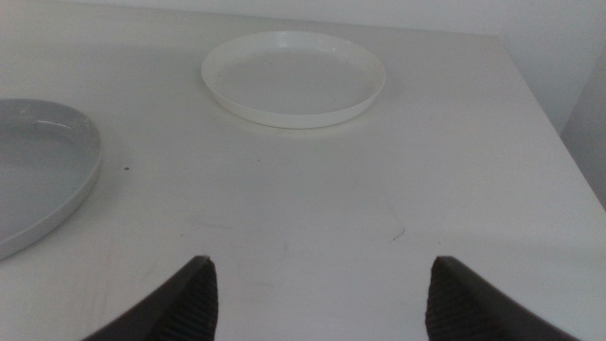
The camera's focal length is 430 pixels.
Input: How should I move, left or right, to get my gripper in line with the grey bowl at pixel (x=38, y=180)?
Output: left
Input: how far till the fingertips are even with the grey bowl at pixel (x=38, y=180)
Output: 7.9 inches
